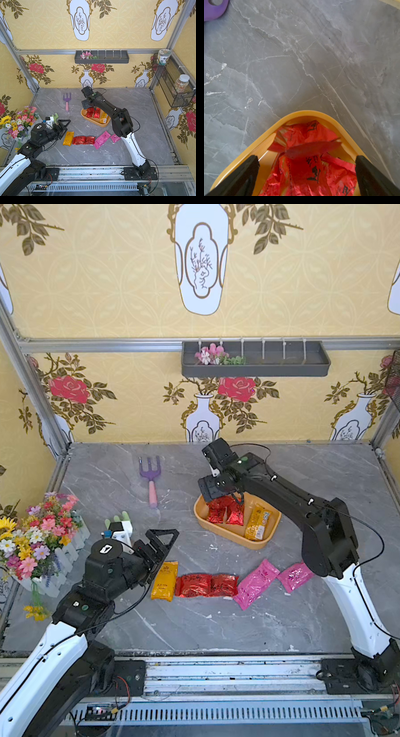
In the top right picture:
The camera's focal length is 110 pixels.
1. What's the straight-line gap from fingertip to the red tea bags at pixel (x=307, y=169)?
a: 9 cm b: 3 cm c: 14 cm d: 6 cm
b: 3 cm
